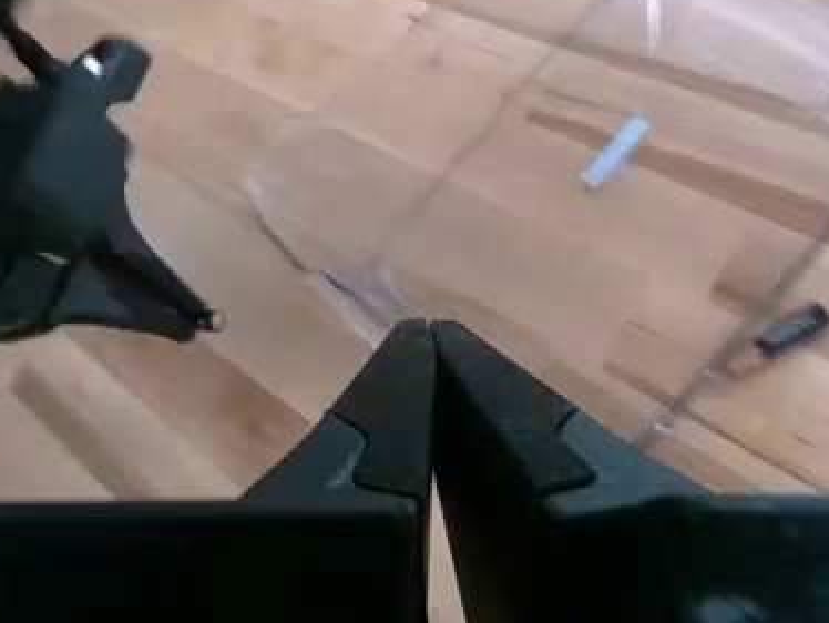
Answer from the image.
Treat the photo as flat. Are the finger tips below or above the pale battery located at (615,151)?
below
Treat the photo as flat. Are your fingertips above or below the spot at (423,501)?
above
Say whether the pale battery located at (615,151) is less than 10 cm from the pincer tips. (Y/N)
N
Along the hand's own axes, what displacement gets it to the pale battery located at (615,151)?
right 10.4 cm, down 3.0 cm, forward 23.4 cm
